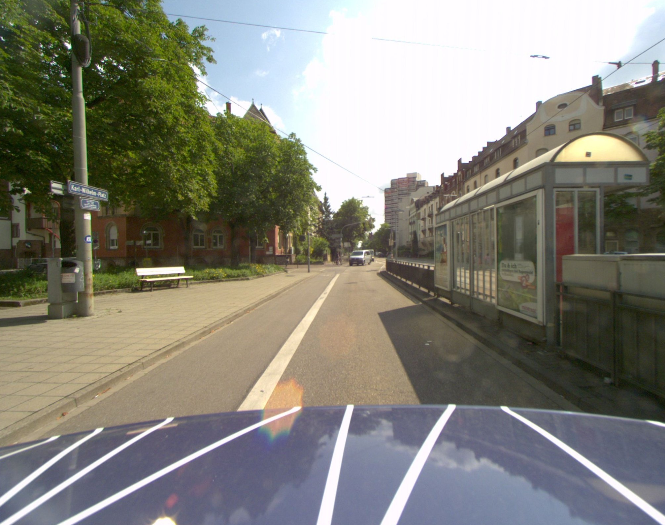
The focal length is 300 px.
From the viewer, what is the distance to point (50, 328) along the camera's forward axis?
22.1 feet

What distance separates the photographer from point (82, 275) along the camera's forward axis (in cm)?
712

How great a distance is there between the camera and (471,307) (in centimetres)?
638

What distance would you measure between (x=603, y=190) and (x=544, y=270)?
4.26ft

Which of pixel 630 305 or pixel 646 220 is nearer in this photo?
pixel 630 305

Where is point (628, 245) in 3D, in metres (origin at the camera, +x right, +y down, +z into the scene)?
(32.16, -1.88, 30.61)

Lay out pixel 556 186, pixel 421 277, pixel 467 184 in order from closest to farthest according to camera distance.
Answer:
1. pixel 556 186
2. pixel 421 277
3. pixel 467 184

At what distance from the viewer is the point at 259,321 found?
7842 mm

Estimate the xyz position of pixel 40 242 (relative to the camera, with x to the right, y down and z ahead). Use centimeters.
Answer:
(-3803, -265, 4171)

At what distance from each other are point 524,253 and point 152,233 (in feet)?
111

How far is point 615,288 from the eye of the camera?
2888 mm

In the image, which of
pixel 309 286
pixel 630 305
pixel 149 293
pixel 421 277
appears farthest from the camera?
pixel 309 286

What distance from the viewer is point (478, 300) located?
6.08 meters

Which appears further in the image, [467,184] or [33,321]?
[467,184]

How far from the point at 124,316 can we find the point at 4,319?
251 centimetres

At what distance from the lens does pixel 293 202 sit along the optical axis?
20181 mm

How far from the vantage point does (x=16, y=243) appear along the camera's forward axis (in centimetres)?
4183

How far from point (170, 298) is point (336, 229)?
44993mm

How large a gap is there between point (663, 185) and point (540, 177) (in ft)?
76.1

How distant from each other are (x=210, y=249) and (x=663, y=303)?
36.2 m

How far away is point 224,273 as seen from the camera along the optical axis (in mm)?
15879

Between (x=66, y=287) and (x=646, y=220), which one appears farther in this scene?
(x=646, y=220)

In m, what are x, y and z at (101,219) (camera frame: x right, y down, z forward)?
(-22.59, -4.22, 30.89)
